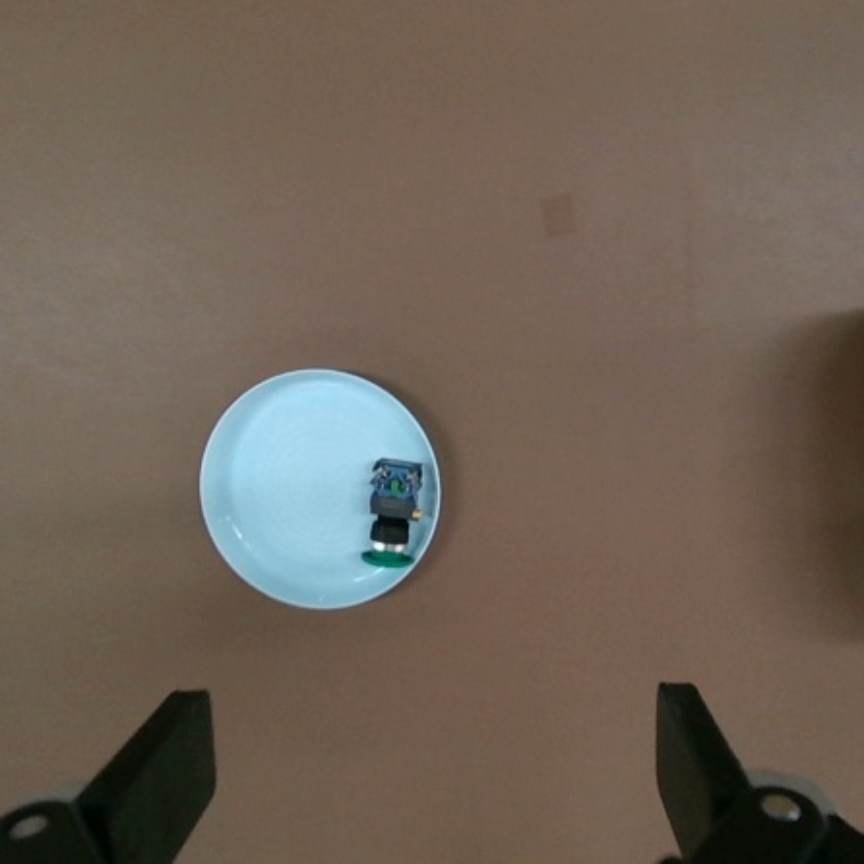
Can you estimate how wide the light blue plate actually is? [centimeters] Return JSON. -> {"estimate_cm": 18}
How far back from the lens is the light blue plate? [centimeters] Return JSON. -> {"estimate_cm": 58}
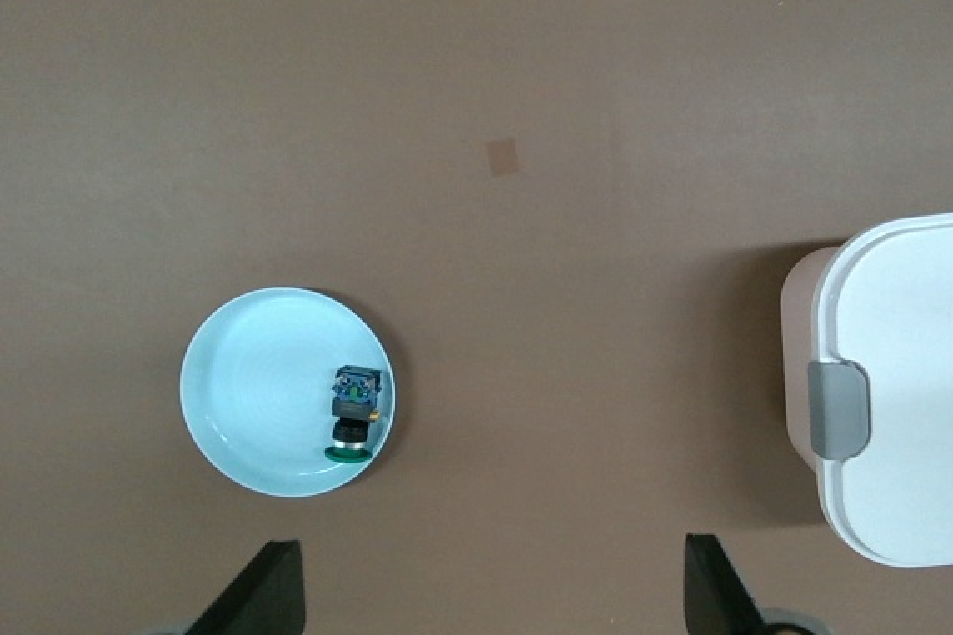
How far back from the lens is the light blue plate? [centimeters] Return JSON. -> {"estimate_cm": 56}
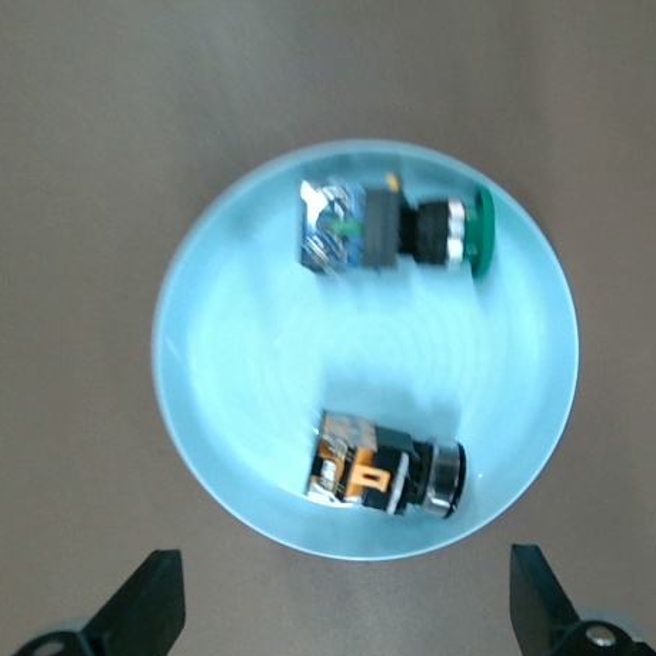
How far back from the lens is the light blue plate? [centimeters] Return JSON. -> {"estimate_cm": 26}
